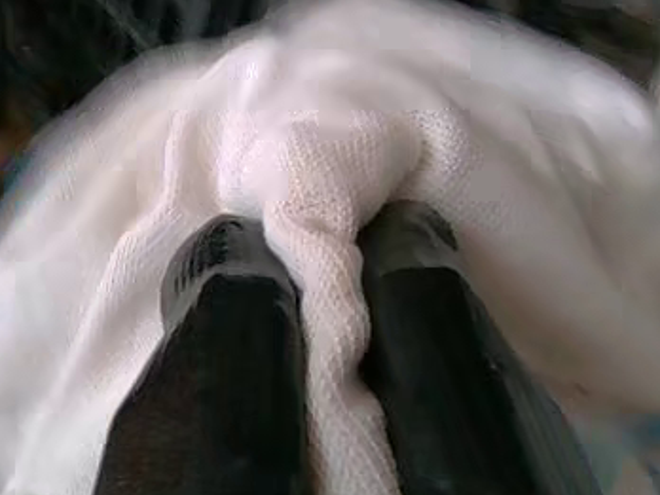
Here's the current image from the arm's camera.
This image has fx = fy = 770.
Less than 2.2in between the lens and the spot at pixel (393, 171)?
No.

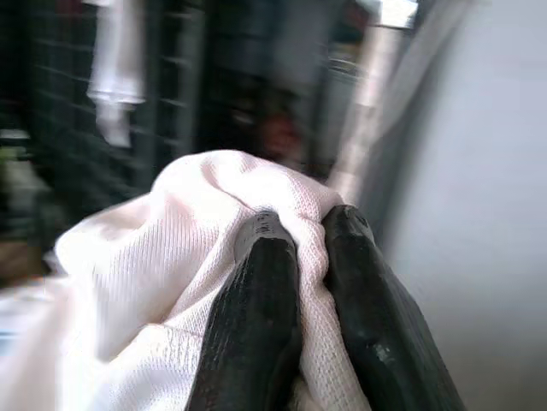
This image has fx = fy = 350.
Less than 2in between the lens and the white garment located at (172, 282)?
No.

